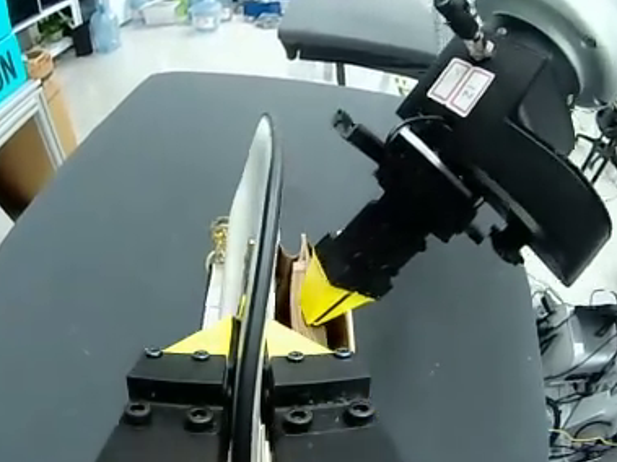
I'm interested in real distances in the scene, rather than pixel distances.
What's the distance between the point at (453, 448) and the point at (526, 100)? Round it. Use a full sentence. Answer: distance from the point at (453, 448) to the point at (526, 100) is roughly 0.30 m
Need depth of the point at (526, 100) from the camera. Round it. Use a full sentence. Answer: Looking through the camera, the point at (526, 100) is about 0.11 m away.
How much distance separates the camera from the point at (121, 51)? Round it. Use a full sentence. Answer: Measured from the camera, the point at (121, 51) is 2.86 m away.
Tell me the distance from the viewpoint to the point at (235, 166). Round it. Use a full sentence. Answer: The point at (235, 166) sits 0.47 m from the camera.
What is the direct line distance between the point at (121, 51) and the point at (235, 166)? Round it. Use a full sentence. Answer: distance from the point at (121, 51) to the point at (235, 166) is roughly 3.50 m
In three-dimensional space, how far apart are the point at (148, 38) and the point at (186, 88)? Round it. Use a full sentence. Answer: Between the point at (148, 38) and the point at (186, 88), the distance is 3.48 m.
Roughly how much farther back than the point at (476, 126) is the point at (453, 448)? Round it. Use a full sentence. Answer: Taking the point at (476, 126) as the reference, the point at (453, 448) is farther away by 0.14 m.
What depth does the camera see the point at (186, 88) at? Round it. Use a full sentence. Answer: The distance from the camera to the point at (186, 88) is 0.62 m.
